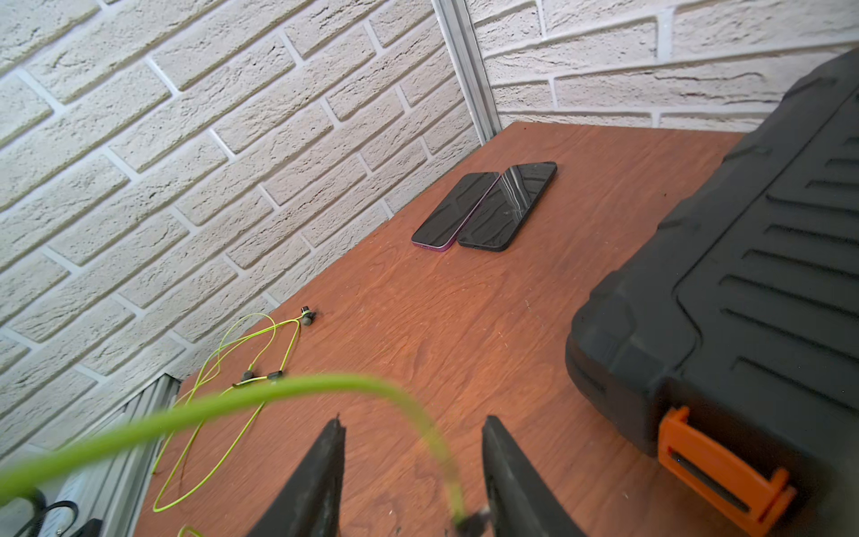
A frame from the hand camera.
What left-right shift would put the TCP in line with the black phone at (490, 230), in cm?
8.4 centimeters to the right

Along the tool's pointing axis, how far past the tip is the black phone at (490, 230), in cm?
~26.5 centimeters

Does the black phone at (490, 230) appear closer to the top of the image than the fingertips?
yes

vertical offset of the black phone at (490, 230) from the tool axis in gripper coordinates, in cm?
3.5 centimeters down

